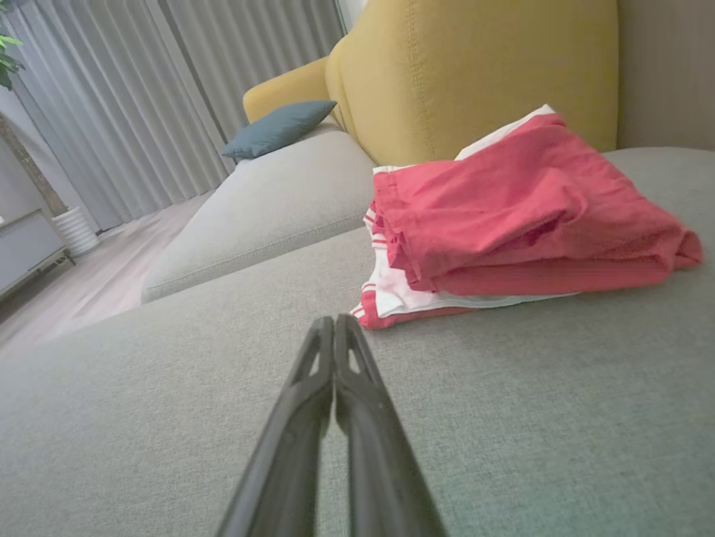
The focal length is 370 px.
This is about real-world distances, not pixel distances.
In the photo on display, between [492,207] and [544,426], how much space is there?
0.13 meters

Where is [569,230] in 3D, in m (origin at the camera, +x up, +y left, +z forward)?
(0.019, -0.107, 0.195)

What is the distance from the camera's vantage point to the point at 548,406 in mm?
184

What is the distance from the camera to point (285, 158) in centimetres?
126.9

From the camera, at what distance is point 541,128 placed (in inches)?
10.84

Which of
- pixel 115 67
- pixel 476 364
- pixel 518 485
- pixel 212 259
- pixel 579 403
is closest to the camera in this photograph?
pixel 518 485

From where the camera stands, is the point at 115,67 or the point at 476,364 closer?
the point at 476,364

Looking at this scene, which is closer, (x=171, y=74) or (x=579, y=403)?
(x=579, y=403)

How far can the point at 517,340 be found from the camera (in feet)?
0.73

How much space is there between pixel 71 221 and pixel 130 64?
150.3cm

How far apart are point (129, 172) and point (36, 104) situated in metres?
0.97

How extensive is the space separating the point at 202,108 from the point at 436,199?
12.522 ft

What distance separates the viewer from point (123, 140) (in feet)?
11.36

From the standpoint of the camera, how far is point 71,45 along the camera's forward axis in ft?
10.16

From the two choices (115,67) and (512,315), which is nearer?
(512,315)

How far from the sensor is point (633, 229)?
0.20 metres

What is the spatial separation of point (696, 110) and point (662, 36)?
0.10 m

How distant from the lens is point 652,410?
16.9cm

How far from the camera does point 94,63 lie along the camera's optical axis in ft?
10.44

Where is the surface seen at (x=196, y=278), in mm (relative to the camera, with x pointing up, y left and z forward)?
(-18, 299, 663)

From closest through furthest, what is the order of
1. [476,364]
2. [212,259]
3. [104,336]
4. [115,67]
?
[476,364]
[104,336]
[212,259]
[115,67]

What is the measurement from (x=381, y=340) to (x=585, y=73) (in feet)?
1.72

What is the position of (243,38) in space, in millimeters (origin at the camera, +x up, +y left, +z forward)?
(2029, 1006, 3306)
